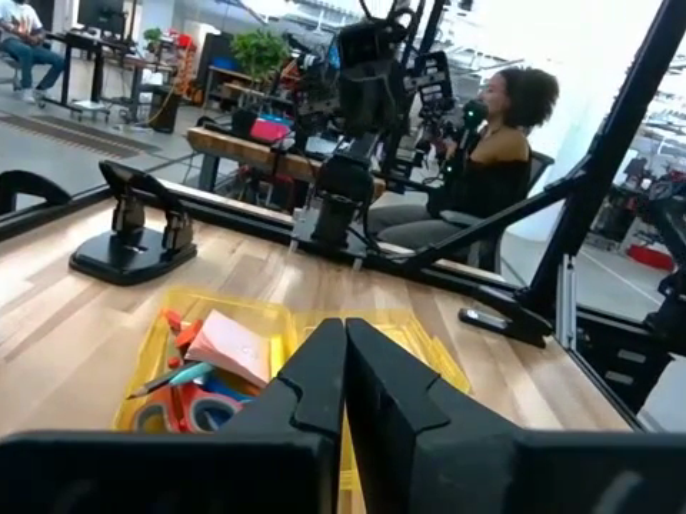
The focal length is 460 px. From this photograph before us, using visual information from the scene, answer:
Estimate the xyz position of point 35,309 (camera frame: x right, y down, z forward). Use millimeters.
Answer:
(-277, 47, 393)

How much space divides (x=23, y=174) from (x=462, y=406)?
0.675 metres

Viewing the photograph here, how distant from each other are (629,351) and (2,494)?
0.920 m

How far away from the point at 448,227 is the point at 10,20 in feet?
15.753

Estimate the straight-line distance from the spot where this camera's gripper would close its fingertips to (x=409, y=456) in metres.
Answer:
0.050

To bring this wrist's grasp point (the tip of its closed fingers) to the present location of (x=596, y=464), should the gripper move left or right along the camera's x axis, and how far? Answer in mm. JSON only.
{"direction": "right", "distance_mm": 18}

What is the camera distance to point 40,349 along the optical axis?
0.348 meters

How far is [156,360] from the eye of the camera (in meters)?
0.379

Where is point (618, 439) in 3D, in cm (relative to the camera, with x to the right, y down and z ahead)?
(2.1, 1.4, 3.7)

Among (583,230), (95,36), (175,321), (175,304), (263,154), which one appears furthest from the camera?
(95,36)

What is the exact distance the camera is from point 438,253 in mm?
763

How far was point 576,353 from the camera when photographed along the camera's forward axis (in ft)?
2.156

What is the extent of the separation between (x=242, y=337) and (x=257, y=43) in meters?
1.746

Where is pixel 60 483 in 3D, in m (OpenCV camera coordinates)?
(-0.022, 0.018, 0.035)

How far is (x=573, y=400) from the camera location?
1.777ft

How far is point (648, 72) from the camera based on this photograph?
2.185 ft

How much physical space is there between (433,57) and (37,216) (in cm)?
52.0

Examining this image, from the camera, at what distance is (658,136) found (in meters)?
4.648

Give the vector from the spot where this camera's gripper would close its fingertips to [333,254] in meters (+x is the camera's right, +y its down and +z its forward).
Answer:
(-0.018, -0.023, 0.634)

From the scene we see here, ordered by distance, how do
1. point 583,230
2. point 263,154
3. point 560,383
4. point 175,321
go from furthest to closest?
point 263,154
point 583,230
point 560,383
point 175,321

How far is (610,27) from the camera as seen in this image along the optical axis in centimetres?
468.7

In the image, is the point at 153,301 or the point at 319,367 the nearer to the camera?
the point at 319,367

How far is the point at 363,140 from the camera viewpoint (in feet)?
2.393

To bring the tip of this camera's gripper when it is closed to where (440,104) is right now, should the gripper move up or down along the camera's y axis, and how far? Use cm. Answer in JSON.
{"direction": "up", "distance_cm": 19.9}

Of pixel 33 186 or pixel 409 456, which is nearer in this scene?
pixel 409 456

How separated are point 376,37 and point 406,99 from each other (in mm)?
79

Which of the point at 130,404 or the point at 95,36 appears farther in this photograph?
the point at 95,36
